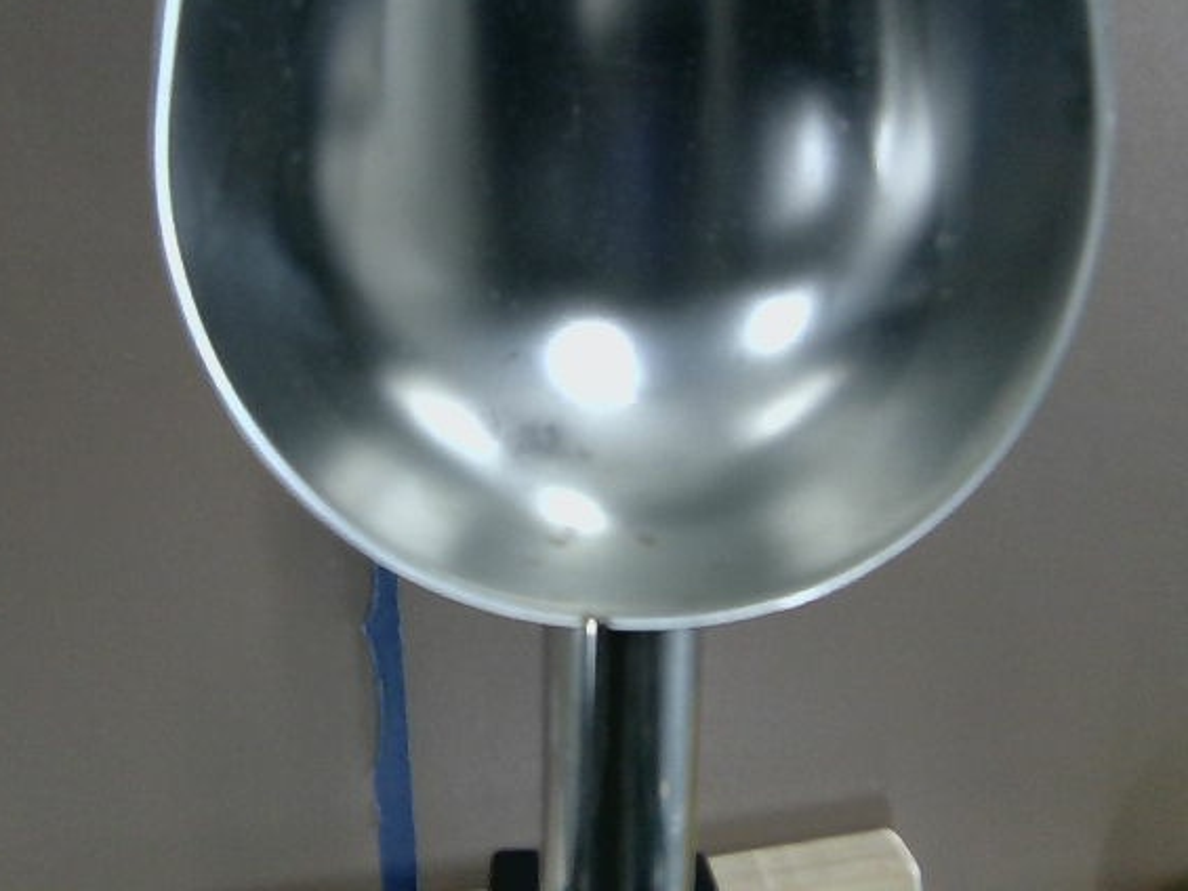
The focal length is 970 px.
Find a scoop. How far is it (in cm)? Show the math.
Location: (629, 230)
Opposite edges: (217, 386), (1043, 386)
Apparent span = 1043 − 217 = 826 px
Real span ≈ 9.9 cm
Depth = focal length × real span ÷ apparent span = 970 × 9.9 ÷ 826 = 11.6 cm
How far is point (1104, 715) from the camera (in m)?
0.269
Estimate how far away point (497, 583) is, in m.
0.108
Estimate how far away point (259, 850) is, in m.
0.263
